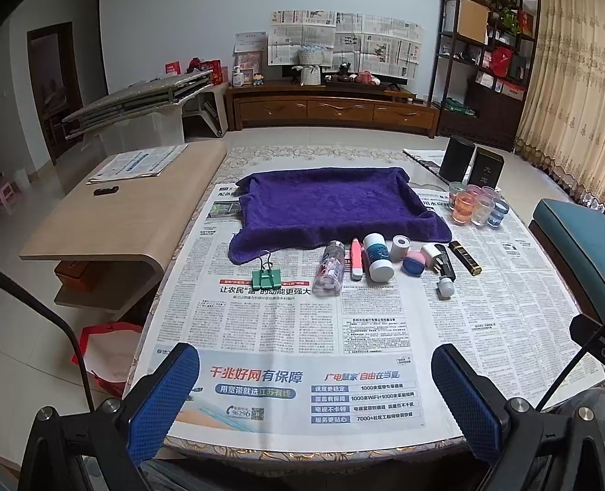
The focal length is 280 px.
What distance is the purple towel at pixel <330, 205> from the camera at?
0.548 m
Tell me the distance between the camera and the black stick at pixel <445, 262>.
0.417 m
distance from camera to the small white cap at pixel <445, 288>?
0.370 m
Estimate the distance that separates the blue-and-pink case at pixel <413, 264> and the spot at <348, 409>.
0.241 m
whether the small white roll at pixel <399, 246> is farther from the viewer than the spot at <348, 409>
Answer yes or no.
yes
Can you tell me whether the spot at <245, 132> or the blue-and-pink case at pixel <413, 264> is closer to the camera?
the blue-and-pink case at pixel <413, 264>
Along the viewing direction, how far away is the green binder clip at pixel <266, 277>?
0.395 m
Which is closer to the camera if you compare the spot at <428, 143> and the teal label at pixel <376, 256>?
the teal label at pixel <376, 256>
